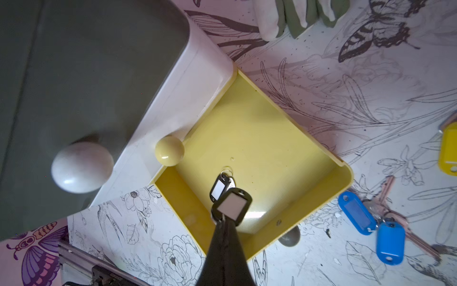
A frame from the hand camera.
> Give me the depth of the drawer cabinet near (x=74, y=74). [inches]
Around 2.7 in.
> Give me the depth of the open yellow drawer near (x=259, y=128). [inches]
Around 9.0 in.
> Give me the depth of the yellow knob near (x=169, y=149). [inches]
Around 6.2 in.
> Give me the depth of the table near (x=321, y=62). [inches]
Around 7.7 in.
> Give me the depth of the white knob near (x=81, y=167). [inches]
Around 3.6 in.
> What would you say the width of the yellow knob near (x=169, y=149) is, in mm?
28 mm
